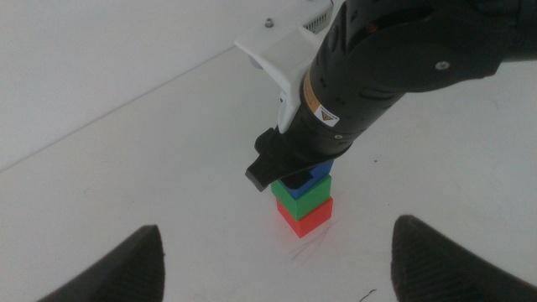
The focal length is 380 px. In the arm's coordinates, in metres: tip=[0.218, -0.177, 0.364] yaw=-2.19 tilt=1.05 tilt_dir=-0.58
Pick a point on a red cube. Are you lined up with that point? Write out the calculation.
Red cube: at (308, 218)
Going straight down, the gripper lands: below the picture
Gap right in the picture: about 0.015 m
Gap up in the picture: about 0.160 m
Picture right, in the arm's axes = (cos(yaw), sin(yaw)) = (cos(-2.19), sin(-2.19)) = (-0.580, -0.814)
Picture up, in the arm's axes = (-sin(yaw), cos(yaw)) = (0.814, -0.580)
Move = gap right * picture right + gap up * picture up = 0.015 * (-0.580, -0.814) + 0.160 * (0.814, -0.580) = (0.122, -0.105) m
Target = tip + move = (0.218, -0.177) + (0.122, -0.105) = (0.340, -0.282) m
Length of the move = sqrt(0.122^2 + (-0.105)^2) = 0.161 m
Lined up (within 0.02 m)? 0.161 >= 0.02, so no
